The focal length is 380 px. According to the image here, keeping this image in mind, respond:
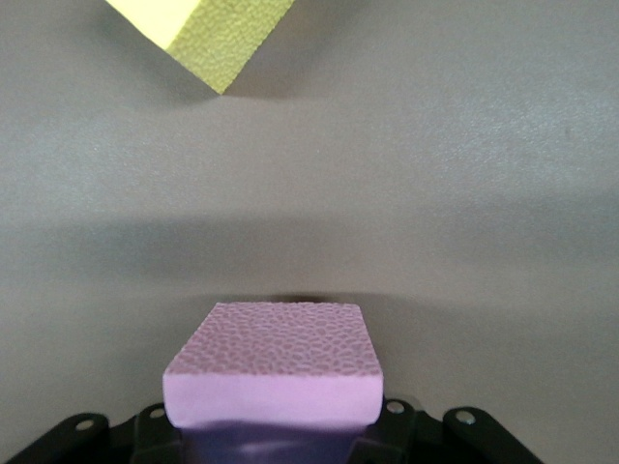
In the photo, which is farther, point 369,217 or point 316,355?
point 369,217

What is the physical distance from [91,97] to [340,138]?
4.85 inches

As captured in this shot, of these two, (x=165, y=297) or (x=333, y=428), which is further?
(x=165, y=297)

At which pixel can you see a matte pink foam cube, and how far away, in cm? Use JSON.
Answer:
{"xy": [273, 362], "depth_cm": 10.5}

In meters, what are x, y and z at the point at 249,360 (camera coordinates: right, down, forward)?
(-0.018, 0.036, 0.107)

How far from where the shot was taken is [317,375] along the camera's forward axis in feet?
0.324

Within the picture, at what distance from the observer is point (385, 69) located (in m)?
0.173

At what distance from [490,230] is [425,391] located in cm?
8.7

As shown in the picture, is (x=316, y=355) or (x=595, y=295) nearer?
(x=316, y=355)

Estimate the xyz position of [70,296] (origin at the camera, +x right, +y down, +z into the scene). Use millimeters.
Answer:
(-127, 33, 195)

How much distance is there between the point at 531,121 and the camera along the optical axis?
170 millimetres

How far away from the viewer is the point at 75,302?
195 millimetres

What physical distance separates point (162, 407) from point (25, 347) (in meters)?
0.138

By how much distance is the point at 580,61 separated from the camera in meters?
0.165

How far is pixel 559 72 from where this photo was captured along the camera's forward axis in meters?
0.167

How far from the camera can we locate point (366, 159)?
6.99 inches

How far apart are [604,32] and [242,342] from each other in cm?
20.0

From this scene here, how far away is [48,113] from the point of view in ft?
0.606
